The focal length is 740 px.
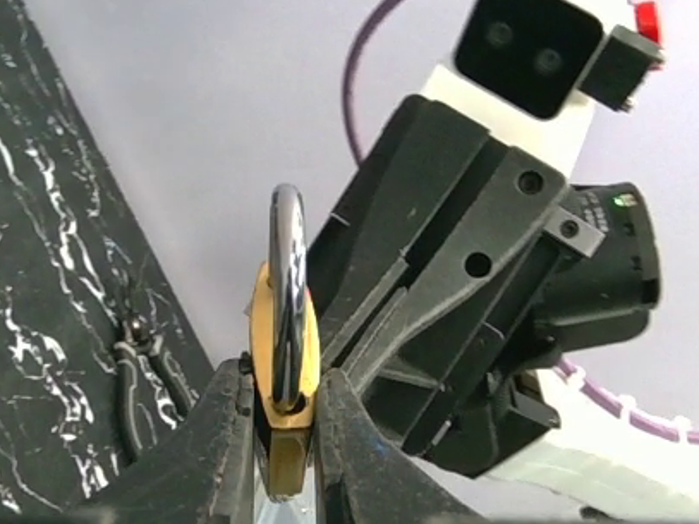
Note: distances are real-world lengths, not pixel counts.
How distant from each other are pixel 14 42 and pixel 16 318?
27.0 cm

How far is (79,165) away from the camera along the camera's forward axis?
681mm

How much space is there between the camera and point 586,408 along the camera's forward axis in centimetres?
40.0

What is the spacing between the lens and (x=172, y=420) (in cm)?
68.8

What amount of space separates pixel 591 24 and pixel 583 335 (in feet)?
0.48

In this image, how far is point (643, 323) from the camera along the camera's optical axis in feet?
1.09

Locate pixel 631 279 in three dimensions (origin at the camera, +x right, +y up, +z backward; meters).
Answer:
(0.112, -0.007, -0.305)

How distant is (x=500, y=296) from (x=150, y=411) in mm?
490

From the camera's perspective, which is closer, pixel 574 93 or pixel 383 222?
pixel 383 222

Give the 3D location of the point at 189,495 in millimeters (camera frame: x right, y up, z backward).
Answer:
(-18, -26, -79)

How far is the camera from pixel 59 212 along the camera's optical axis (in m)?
0.63

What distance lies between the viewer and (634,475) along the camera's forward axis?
1.336 feet

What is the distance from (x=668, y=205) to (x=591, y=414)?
36.8cm

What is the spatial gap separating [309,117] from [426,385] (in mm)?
528

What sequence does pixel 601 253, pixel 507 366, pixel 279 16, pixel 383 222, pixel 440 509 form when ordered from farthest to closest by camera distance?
pixel 279 16
pixel 507 366
pixel 601 253
pixel 383 222
pixel 440 509

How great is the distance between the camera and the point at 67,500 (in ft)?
1.70

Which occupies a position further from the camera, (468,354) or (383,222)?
(468,354)

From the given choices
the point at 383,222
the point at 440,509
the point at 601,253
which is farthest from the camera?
the point at 601,253

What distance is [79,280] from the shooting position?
2.038 ft

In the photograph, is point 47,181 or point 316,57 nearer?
point 47,181

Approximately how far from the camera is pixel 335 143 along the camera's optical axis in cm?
73.1

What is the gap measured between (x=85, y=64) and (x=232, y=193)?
19.2 cm

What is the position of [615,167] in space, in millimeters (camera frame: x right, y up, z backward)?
(241, 85, -696)
